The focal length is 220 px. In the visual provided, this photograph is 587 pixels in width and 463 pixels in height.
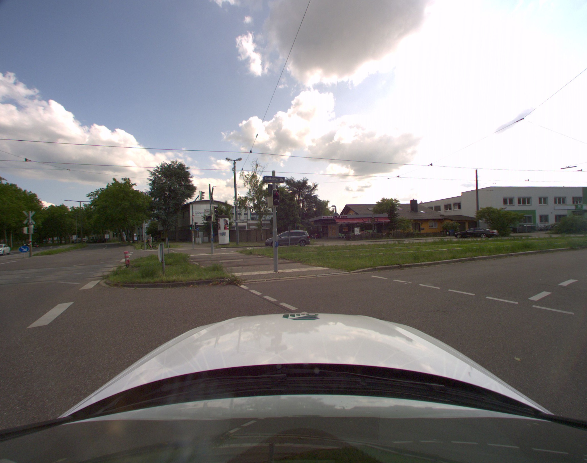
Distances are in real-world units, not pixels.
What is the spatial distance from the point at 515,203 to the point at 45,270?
220 ft

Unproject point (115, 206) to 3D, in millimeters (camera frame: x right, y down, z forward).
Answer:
(-33256, -4286, 40185)

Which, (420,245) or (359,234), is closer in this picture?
(420,245)

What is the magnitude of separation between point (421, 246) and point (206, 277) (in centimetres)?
1641

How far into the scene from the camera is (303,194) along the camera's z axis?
206 feet

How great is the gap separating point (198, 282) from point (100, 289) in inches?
107

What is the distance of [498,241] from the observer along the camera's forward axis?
19663 millimetres

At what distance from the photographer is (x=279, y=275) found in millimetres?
7337

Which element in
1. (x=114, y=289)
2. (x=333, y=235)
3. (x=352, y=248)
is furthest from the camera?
(x=333, y=235)

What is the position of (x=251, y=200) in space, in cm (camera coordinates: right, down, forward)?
(-773, -498, 3699)

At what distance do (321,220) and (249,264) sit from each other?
30.3 meters

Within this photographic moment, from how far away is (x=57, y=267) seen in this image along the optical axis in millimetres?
12173

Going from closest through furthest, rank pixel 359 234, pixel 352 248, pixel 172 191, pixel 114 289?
1. pixel 114 289
2. pixel 352 248
3. pixel 359 234
4. pixel 172 191

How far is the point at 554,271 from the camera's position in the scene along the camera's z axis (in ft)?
22.9

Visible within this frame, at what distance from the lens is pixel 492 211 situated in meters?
32.5

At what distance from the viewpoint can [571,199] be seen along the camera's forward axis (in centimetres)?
4757

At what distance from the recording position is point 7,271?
37.1ft

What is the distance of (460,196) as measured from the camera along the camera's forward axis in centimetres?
5077

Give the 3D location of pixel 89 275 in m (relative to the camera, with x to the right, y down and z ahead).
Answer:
(-8.53, 1.85, 8.99)

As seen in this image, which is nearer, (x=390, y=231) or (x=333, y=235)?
(x=333, y=235)

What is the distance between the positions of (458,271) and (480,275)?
60cm

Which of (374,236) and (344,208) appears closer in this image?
(374,236)

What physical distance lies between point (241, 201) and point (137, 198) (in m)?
24.2
